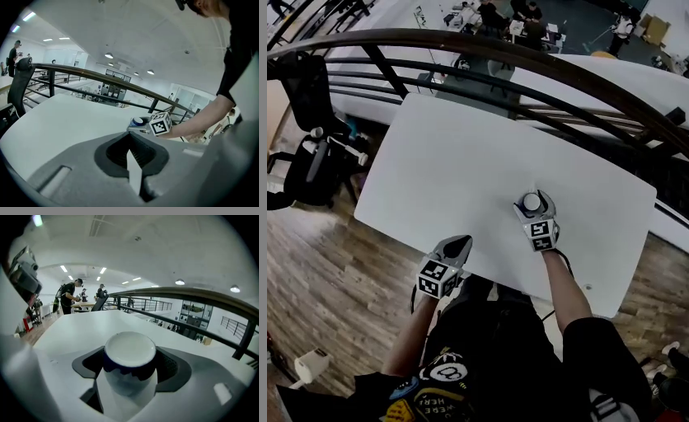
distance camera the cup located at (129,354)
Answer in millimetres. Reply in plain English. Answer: The depth is 70mm.
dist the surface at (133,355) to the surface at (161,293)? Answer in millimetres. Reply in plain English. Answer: It's about 477mm.
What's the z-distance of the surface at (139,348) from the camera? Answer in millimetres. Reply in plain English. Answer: Its depth is about 78mm.
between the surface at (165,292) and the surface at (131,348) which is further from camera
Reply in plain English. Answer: The surface at (165,292) is deeper.
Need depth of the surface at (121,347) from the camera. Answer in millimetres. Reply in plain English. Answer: Around 76mm.
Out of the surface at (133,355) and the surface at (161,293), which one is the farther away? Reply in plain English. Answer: The more distant is the surface at (161,293).
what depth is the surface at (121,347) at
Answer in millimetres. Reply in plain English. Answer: It's about 77mm away.
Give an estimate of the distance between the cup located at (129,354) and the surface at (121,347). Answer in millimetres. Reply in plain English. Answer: About 14mm, straight-line.
